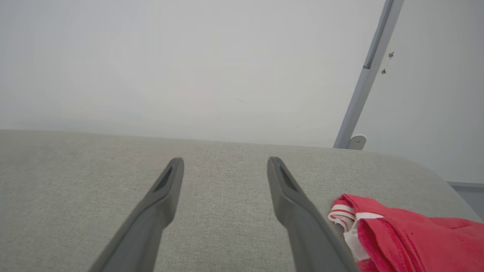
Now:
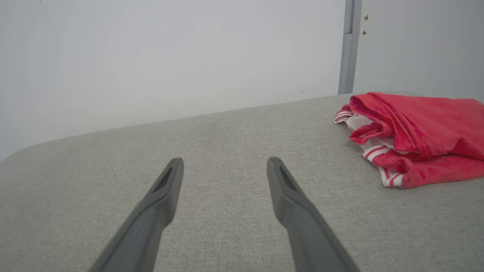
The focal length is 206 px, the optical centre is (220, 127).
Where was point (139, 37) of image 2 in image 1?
[106, 28]
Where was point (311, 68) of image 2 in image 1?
[311, 104]
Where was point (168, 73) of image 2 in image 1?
[139, 78]
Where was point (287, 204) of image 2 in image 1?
on the gripper
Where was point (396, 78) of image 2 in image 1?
[399, 131]
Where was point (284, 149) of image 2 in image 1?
[255, 262]
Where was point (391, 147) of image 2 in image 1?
out of view
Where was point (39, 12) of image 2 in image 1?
out of view
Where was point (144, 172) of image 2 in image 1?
[60, 256]
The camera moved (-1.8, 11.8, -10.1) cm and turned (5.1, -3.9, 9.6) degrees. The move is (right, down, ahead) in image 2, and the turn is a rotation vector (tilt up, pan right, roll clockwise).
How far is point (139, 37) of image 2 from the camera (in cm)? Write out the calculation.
Same point in image 1: (106, 28)
Lens distortion: small
With the camera's turn undone = (106, 28) rotated by (-5.1, 3.9, -9.6) degrees = (115, 70)
Parallax in y = 70 − 37 = 33 px
Pixels from centre = 70 − 127 = -57 px
Depth = (focal length × move down − pixels from centre × move ahead) ÷ parallax = (206 × 11.8 − (-57) × (-10.1)) ÷ 33 = (2430.8 − 575.7) ÷ 33 = 1855.1 ÷ 33 = 56.2 cm
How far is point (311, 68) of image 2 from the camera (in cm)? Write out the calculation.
Same point in image 1: (311, 104)
Lens distortion: small
With the camera's turn undone = (311, 104) rotated by (-5.1, 3.9, -9.6) degrees = (324, 106)
Parallax in y = 106 − 68 = 38 px
Pixels from centre = 106 − 127 = -21 px
Depth = (focal length × move down − pixels from centre × move ahead) ÷ parallax = (206 × 11.8 − (-21) × (-10.1)) ÷ 38 = (2430.8 − 212.1) ÷ 38 = 2218.7 ÷ 38 = 58.4 cm
